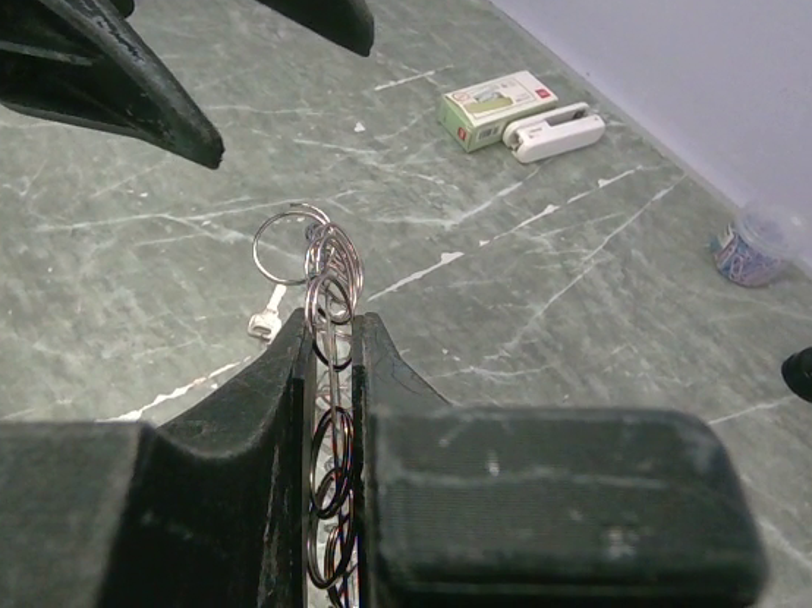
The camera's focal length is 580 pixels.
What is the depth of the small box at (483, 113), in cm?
60.6
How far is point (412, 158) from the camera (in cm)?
57.3
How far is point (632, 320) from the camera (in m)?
0.48
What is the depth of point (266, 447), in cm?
6.9
